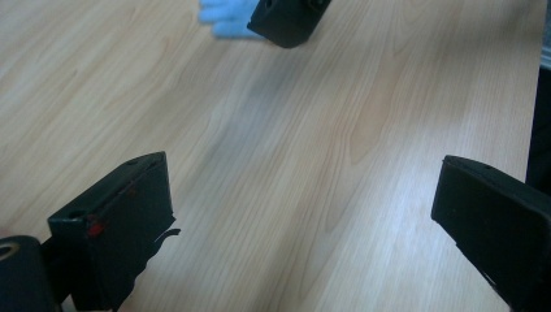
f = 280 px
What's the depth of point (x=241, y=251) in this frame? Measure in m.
0.202 meters.
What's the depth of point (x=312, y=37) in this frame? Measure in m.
0.290 meters.
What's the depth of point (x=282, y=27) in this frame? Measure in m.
0.109 meters.
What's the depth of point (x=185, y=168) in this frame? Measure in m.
0.232 meters.
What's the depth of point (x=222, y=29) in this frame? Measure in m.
0.292 meters.
